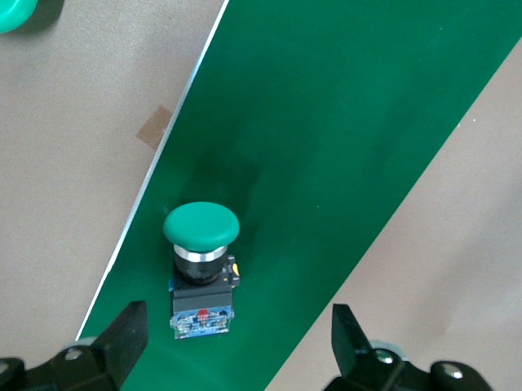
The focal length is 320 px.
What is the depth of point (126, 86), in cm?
20.8
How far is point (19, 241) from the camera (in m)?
0.237
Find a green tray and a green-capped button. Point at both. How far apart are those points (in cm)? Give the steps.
Green tray: at (321, 105), depth ≈ 16.7 cm
Green-capped button: at (201, 227), depth ≈ 14.3 cm
Gap in the image plane ≈ 8.6 cm
Depth gap = 16.7 − 14.3 = 2.4 cm
Total distance = √(gap in the image plane² + depth gap²) = √(8.6² + 2.4²) = 8.9 cm
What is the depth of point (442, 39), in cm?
16.4
